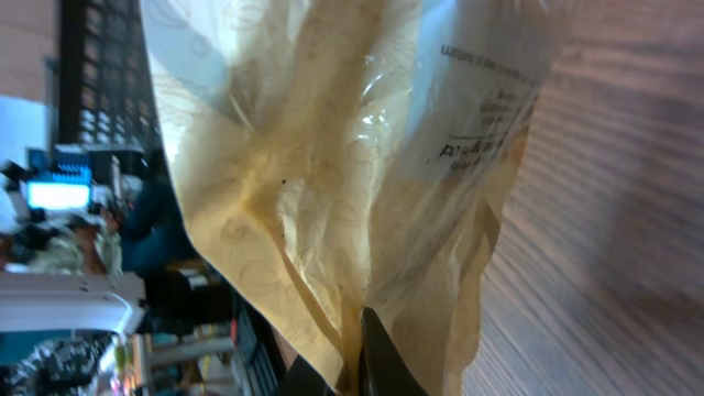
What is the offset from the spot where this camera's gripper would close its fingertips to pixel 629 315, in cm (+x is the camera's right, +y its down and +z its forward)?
(15.2, 2.9, 9.6)

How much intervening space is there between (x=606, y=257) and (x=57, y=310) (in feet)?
1.702

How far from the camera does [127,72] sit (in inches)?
19.21

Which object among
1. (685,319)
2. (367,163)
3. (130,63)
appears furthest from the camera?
(130,63)

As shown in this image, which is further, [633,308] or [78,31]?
[78,31]

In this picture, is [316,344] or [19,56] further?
[19,56]

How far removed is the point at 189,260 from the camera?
51.1 centimetres

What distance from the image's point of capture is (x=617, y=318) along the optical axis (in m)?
0.195

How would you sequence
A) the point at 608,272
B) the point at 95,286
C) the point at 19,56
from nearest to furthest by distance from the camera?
the point at 608,272 < the point at 95,286 < the point at 19,56

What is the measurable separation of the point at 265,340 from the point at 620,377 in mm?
418

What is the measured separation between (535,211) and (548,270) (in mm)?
38

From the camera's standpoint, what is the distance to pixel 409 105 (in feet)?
0.316

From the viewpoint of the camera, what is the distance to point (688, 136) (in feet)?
0.582

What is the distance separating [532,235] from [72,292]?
18.90 inches

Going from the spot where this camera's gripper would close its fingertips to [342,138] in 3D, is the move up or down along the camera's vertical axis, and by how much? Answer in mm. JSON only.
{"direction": "up", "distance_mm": 51}

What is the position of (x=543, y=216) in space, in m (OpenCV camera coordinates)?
(0.126, 0.013, 0.230)

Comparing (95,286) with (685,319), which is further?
(95,286)

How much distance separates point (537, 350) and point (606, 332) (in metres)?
0.044

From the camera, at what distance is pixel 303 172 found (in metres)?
0.096

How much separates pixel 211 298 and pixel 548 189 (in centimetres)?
47.0

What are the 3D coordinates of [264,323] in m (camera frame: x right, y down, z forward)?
(-0.121, 0.183, 0.509)

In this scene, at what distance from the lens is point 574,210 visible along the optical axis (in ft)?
0.707

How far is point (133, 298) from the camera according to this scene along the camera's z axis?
1.470 feet

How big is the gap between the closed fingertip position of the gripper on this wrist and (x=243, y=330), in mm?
495

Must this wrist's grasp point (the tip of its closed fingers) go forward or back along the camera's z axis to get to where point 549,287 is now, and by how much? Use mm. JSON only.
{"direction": "forward", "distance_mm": 129}

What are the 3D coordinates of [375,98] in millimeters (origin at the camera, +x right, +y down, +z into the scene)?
(7, -26, 96)

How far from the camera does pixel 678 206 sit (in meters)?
0.178
